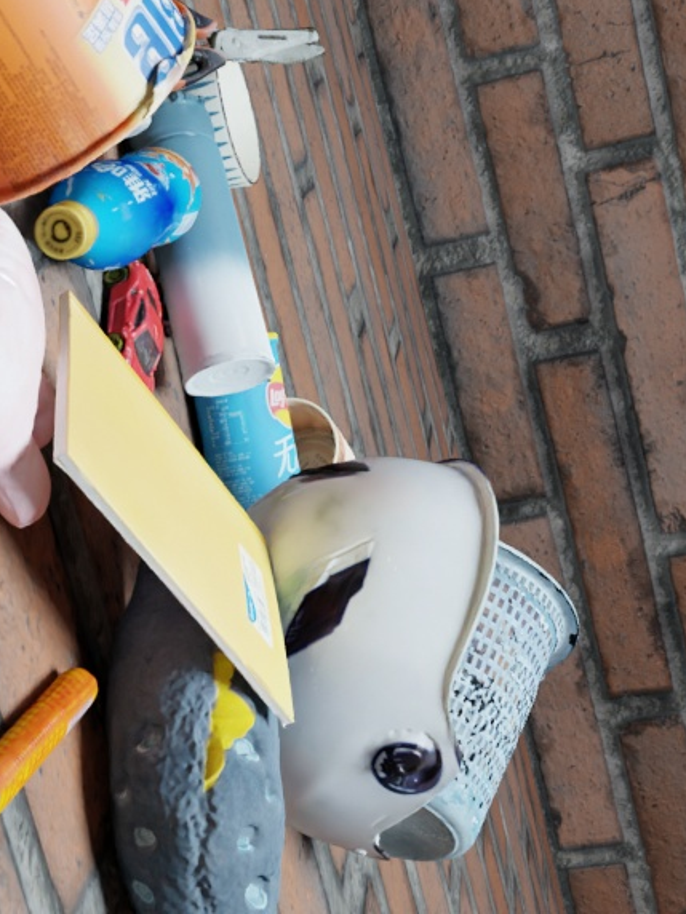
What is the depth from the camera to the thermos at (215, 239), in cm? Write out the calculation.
Opposite edges: (168, 102), (233, 394)
Real span across the view ≈ 20.8 cm
Span in pixels = √((233 - 168)² + (394 - 102)²) = 299 px
Focal length ≈ 1470 px
Depth = focal length × real span / span in pixels = 1470 × 20.8 / 299 = 102.3 cm
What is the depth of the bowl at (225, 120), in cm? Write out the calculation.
Opposite edges: (195, 55), (260, 169)
Real span across the view ≈ 10.4 cm
Span in pixels = √((260 - 195)² + (169 - 55)²) = 131 px
Depth = focal length × real span / span in pixels = 1470 × 10.4 / 131 = 116.7 cm
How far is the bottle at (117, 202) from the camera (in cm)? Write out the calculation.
Opposite edges: (39, 250), (194, 170)
Real span across the view ≈ 10.5 cm
Span in pixels = √((194 - 39)² + (250 - 170)²) = 174 px
Depth = focal length × real span / span in pixels = 1470 × 10.5 / 174 = 88.7 cm
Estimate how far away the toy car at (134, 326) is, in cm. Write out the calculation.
Opposite edges: (140, 261), (140, 379)
Real span across the view ≈ 7.5 cm
Span in pixels = 379 - 261 = 118 px
Depth = focal length × real span / span in pixels = 1470 × 7.5 / 118 = 93.4 cm
